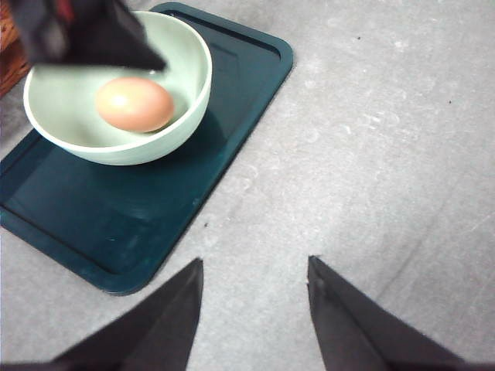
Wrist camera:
The estimated width of the egg is 5.6 cm.
The photo places the tray at a depth of 26.4 cm.
